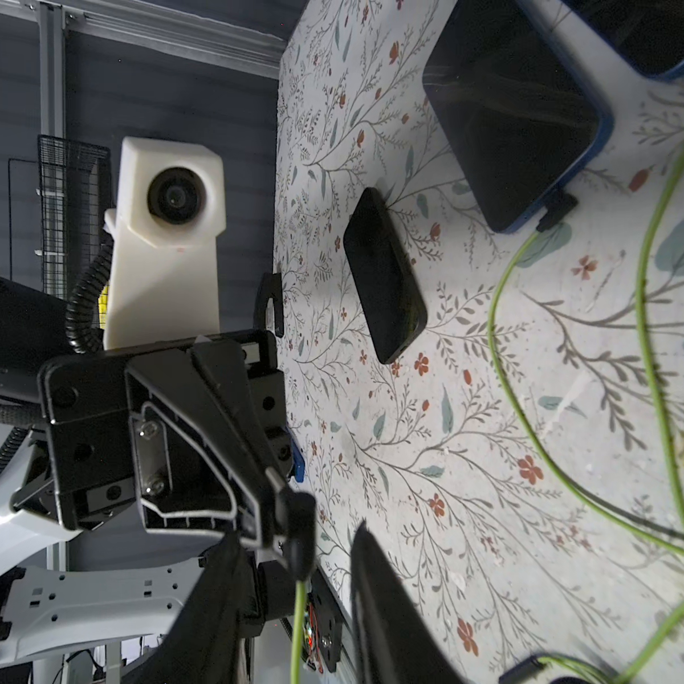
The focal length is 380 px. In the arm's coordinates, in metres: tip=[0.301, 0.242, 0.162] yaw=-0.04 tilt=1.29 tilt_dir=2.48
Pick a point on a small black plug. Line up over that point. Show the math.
Small black plug: pixel (292, 521)
Where the gripper would land: (682, 502)
Error right in the picture ≈ 0.003 m
Error up in the picture ≈ 0.008 m (measured parallel to the ground, though from here the point appears below the landing spot)
Picture right, in the arm's axes = (cos(yaw), sin(yaw)) = (cos(-0.04), sin(-0.04)) = (0.999, -0.040)
Picture up, in the arm's axes = (-sin(yaw), cos(yaw)) = (0.040, 0.999)
Move = error right × picture right + error up × picture up = 0.003 × (0.999, -0.040) + 0.008 × (0.040, 0.999) = (0.003, 0.008) m
Goal = tip + move = (0.301, 0.242) + (0.003, 0.008) = (0.304, 0.250) m
Distance to move = √(0.003² + 0.008²) = 0.009 m
Lined up to begin with (within 0.02 m)? 0.009 < 0.02, so yes
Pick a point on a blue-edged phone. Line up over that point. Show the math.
Blue-edged phone: pixel (517, 118)
Where the gripper would land: (682, 502)
Error right in the picture ≈ -0.050 m
Error up in the picture ≈ 0.176 m
Picture right, in the arm's axes = (cos(yaw), sin(yaw)) = (cos(-0.04), sin(-0.04)) = (0.999, -0.040)
Picture up, in the arm's axes = (-sin(yaw), cos(yaw)) = (0.040, 0.999)
Move = error right × picture right + error up × picture up = -0.050 × (0.999, -0.040) + 0.176 × (0.040, 0.999) = (-0.043, 0.178) m
Goal = tip + move = (0.301, 0.242) + (-0.043, 0.178) = (0.258, 0.420) m
Distance to move = √((-0.043)² + 0.178²) = 0.183 m
Lined up to begin with (within 0.02 m)? 0.183 ≥ 0.02, so no
